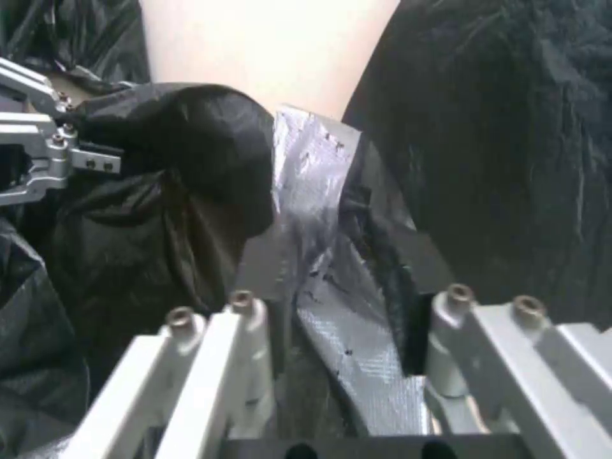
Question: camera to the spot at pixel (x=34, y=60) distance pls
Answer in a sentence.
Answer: The depth is 57.8 cm.

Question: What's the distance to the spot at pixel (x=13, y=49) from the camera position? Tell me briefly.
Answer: Somewhere near 55.2 cm.

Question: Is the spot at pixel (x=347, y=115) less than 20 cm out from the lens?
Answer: no

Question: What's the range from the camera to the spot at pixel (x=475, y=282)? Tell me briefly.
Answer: Approximately 32.9 cm.

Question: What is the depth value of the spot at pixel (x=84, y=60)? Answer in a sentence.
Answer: That's 61.9 cm.

